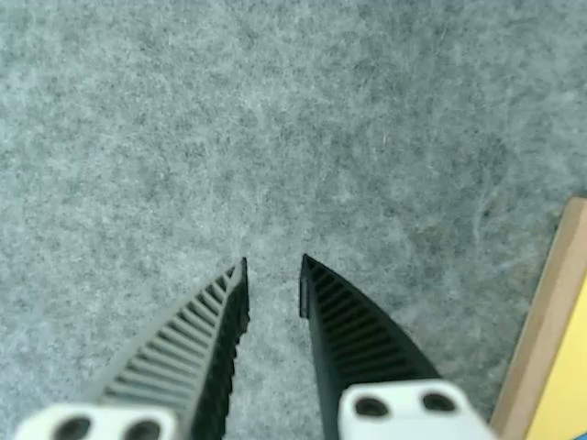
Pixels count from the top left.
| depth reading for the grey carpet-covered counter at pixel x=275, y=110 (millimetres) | 139 |
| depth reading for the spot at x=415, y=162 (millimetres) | 143 |
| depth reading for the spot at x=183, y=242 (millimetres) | 144 |
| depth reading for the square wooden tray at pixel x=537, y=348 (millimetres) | 147 |
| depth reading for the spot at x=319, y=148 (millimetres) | 141 |
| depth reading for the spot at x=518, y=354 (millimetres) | 152 |
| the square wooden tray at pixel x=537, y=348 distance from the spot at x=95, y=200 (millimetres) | 160 |
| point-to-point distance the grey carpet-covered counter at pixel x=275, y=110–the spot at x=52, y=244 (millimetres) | 88 |
